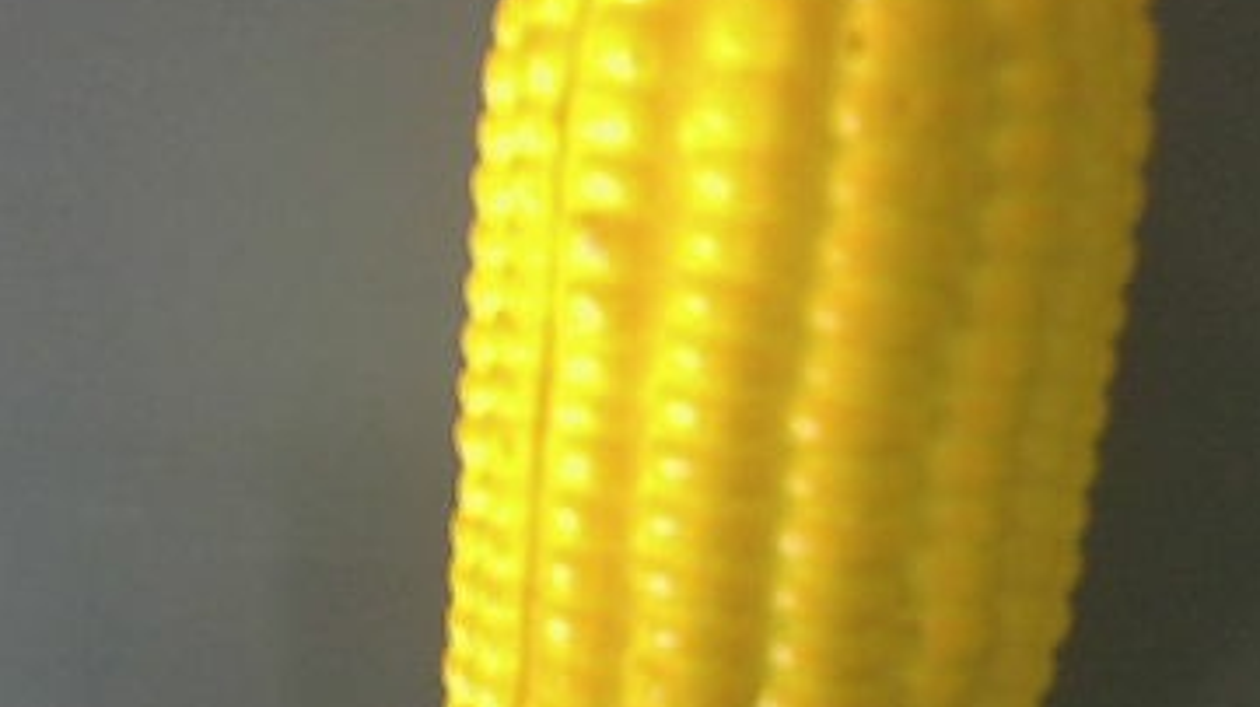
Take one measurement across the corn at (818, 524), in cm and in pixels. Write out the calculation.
True size ≈ 4.5 cm
Edges: (461, 490), (1078, 549)
Size in the image = sqrt((1078 - 461)^2 + (549 - 490)^2) = 620 px
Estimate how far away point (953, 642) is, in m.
0.113
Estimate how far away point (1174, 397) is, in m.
0.154
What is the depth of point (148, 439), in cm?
15.7
